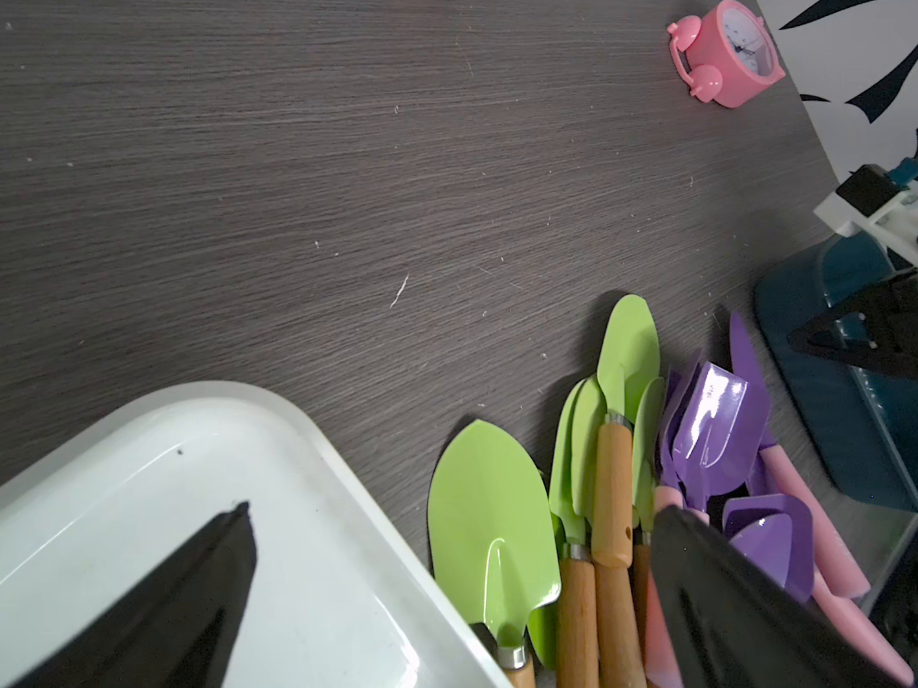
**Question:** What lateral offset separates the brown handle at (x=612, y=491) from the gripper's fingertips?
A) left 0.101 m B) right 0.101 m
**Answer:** B

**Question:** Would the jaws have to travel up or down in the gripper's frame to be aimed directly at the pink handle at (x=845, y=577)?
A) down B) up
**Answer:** A

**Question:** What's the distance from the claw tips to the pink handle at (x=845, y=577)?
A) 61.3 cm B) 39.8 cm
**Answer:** B

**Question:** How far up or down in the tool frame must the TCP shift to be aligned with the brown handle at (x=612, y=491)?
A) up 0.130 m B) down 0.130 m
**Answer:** B

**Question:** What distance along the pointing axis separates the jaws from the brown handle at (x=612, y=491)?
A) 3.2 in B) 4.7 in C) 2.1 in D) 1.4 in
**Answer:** B

